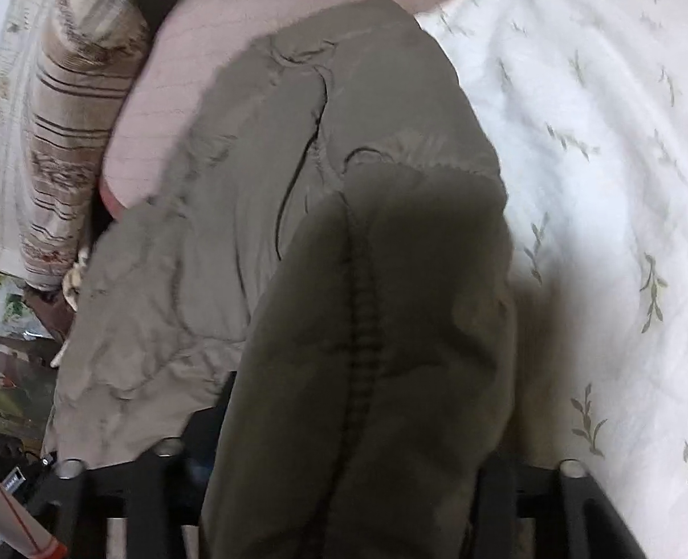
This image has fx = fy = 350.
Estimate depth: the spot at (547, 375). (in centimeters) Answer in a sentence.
The spot at (547, 375) sits about 10.7 centimeters away.
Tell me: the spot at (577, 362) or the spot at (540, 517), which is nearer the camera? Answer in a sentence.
The spot at (540, 517) is nearer.
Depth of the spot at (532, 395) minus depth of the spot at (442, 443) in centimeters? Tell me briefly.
Approximately 4.0 centimeters.
